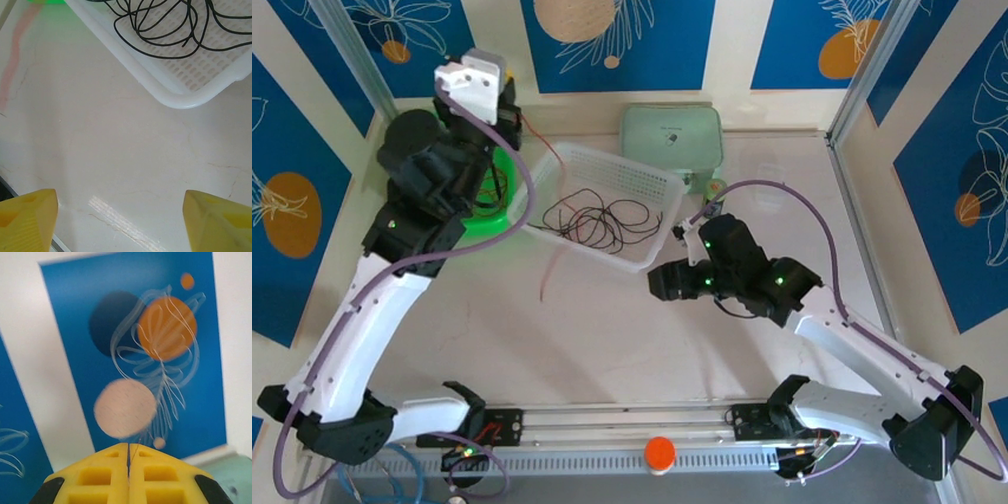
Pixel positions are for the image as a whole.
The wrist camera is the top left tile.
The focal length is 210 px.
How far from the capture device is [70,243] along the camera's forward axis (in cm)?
31.7

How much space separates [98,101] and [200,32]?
0.628ft

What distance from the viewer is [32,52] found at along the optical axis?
18.55 inches

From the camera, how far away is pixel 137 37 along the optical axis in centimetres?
34.6

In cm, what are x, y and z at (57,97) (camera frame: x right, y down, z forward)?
(-13.6, -5.7, 40.3)

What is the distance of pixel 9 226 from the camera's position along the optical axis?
0.199 ft

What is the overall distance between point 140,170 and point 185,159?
6.4 centimetres

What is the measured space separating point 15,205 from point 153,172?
0.236 metres

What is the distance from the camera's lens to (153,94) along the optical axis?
20.7 centimetres

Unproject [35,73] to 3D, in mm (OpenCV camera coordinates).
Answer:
(-201, -117, 449)

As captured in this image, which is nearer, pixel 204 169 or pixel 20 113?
pixel 204 169

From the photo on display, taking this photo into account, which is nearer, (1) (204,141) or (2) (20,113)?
(1) (204,141)

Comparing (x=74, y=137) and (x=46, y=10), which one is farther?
(x=46, y=10)

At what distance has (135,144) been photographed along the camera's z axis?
12.35 inches

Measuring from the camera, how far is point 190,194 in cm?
8.9

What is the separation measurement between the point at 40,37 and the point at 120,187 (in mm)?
393

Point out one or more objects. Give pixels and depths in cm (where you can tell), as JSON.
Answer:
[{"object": "black cable", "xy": [164, 36]}, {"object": "red cable", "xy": [12, 52]}, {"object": "basket", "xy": [181, 96], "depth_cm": 19.4}]

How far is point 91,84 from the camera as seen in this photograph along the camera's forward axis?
0.376 metres
